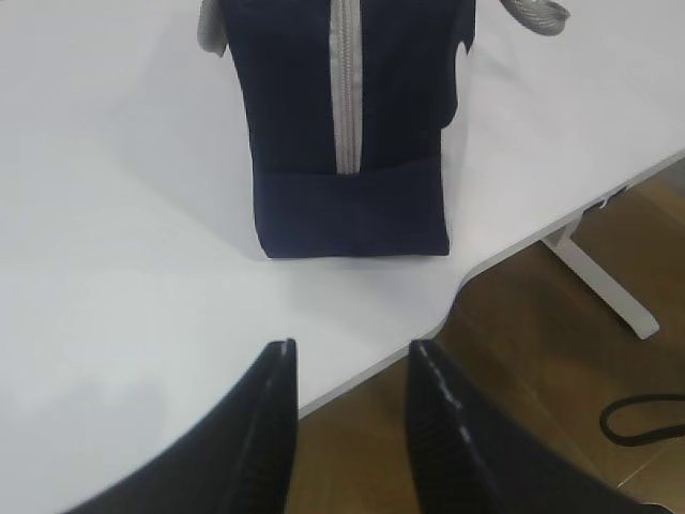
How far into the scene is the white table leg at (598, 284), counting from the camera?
About 114.1 centimetres

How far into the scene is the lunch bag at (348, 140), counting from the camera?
About 28.8 centimetres

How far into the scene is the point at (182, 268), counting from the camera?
About 39.1 centimetres

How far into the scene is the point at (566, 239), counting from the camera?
About 120.5 centimetres

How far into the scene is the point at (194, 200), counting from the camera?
About 42.9 centimetres

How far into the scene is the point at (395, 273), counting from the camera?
About 38.4 centimetres

